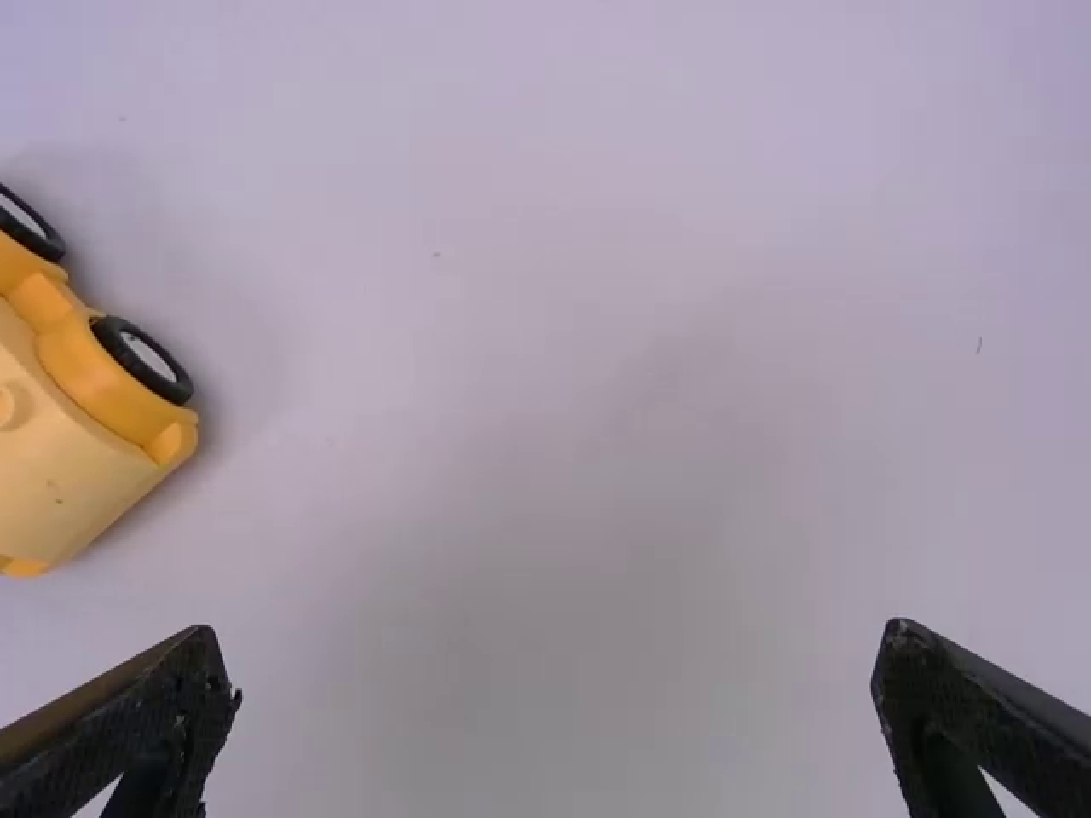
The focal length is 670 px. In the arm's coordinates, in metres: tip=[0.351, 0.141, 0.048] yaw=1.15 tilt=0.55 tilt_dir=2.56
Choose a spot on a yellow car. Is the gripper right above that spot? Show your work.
Yellow car: at (96, 421)
Where the gripper would land: (521, 574)
Error right in the image ≈ -0.093 m
Error up in the image ≈ 0.038 m
Image right, in the arm's axes = (cos(yaw), sin(yaw)) = (cos(1.15), sin(1.15)) = (0.408, 0.913)
Image up, in the arm's axes = (-sin(yaw), cos(yaw)) = (-0.913, 0.408)
Move = error right × image right + error up × image up = -0.093 × (0.408, 0.913) + 0.038 × (-0.913, 0.408) = (-0.073, -0.069) m
Goal = tip + move = (0.351, 0.141) + (-0.073, -0.069) = (0.278, 0.072) m
Distance to move = √((-0.073)² + (-0.069)²) = 0.100 m
Lined up (within 0.02 m)? 0.100 ≥ 0.02, so no
